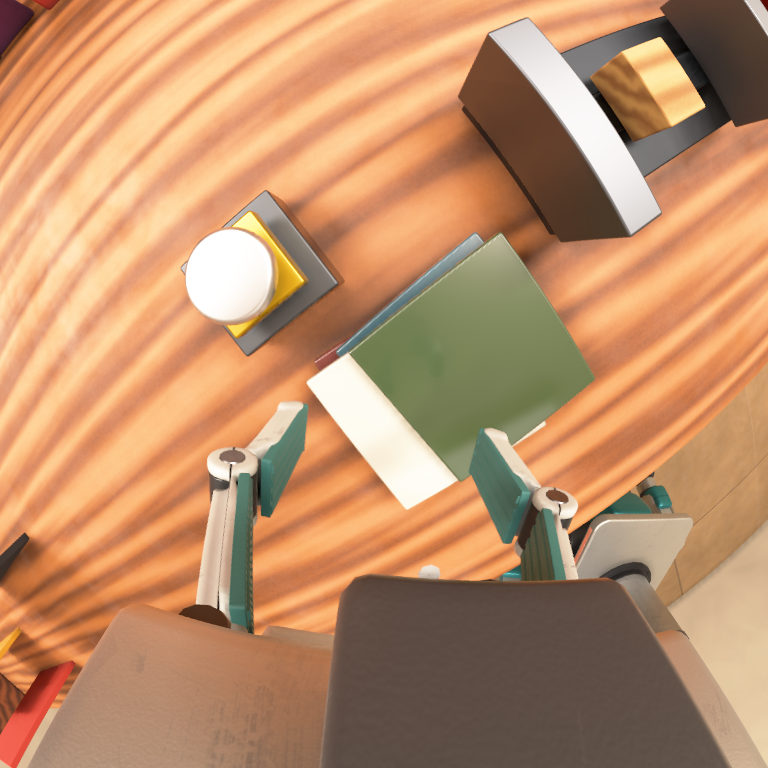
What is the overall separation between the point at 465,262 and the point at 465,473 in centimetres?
15.2

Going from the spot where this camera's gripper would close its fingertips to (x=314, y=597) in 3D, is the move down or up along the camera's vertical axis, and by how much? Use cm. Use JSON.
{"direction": "down", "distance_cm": 19.8}

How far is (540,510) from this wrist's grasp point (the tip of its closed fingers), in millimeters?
70

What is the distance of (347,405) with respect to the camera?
0.28 m

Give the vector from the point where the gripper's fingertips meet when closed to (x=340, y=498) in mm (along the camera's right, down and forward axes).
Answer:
(-42, 70, 167)

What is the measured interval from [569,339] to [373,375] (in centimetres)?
14.0

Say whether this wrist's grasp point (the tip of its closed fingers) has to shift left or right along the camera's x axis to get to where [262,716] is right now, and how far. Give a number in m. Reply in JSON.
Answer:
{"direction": "left", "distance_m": 0.017}

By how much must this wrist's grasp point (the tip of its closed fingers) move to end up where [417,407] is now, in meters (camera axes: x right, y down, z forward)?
(0.019, -0.015, 0.100)

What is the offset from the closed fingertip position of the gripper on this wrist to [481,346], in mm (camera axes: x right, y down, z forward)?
(62, -56, 87)

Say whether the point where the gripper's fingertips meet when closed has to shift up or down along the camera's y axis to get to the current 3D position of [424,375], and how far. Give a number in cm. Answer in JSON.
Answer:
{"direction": "up", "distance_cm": 3.6}

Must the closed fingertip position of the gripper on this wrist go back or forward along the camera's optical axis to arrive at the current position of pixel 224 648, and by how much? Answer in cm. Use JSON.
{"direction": "back", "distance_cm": 13.0}

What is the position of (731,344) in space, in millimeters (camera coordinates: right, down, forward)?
(361, -41, 296)

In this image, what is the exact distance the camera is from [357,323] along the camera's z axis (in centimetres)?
29.2

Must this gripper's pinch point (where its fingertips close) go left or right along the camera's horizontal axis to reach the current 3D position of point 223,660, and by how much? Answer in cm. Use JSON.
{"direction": "left", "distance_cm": 2.4}

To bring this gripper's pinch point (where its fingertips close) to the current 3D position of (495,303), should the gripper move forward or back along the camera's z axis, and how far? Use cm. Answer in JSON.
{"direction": "forward", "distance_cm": 7.9}

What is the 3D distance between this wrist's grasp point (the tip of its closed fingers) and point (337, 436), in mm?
155

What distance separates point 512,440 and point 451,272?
0.13 meters

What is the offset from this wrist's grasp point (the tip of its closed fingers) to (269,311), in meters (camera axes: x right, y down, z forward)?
(-0.071, -0.073, 0.052)

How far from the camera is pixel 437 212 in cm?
26.8

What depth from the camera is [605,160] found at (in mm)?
156
